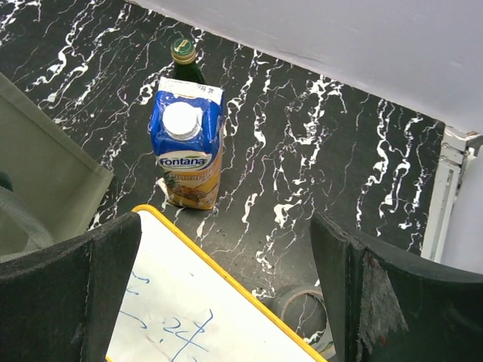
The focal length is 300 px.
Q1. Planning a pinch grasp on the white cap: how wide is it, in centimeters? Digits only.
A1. 3.2

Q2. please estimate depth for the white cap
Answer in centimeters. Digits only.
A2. 25.2

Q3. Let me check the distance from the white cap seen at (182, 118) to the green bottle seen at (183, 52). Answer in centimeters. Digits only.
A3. 13.1

